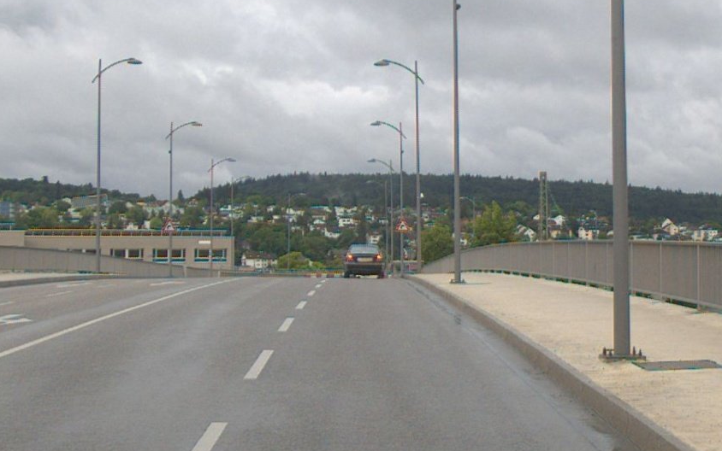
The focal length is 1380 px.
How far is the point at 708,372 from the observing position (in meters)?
10.7

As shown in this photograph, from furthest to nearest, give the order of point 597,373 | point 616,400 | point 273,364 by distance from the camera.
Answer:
point 273,364
point 597,373
point 616,400

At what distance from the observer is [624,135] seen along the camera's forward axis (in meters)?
13.7

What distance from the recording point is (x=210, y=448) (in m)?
7.91

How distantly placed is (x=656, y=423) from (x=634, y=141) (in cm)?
505

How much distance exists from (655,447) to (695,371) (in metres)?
3.16

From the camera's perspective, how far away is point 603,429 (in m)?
8.70

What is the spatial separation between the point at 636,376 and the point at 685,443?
2.69 m

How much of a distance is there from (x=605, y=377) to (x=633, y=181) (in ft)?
10.3

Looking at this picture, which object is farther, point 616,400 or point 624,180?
point 624,180

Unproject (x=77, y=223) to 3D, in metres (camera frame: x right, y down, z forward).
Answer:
(-11.89, -0.08, 58.28)

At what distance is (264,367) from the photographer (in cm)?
1318

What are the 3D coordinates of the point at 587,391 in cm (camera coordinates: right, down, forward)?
(183, 128, 1113)

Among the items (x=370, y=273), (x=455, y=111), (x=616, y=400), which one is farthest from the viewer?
(x=370, y=273)

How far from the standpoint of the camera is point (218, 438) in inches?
320

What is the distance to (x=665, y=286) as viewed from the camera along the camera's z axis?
74.1 feet

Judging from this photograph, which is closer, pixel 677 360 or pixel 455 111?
pixel 677 360

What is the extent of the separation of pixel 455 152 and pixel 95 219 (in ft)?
85.5

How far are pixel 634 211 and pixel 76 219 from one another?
46.8 m

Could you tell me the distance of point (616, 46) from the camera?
13.7 m

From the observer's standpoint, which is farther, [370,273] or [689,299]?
[370,273]

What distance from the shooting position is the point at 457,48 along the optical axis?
36401mm

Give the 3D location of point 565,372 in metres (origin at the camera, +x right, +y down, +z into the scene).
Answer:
(1.94, 1.33, 13.02)
